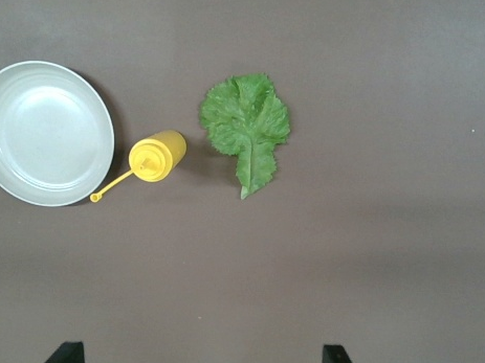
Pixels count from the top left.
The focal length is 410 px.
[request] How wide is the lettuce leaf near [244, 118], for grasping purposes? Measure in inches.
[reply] 4.2 in
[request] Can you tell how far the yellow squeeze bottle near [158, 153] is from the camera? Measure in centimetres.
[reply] 42.8 cm
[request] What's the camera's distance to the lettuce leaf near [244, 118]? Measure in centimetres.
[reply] 54.8 cm
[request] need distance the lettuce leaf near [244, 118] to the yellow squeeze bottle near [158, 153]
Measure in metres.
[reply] 0.165 m
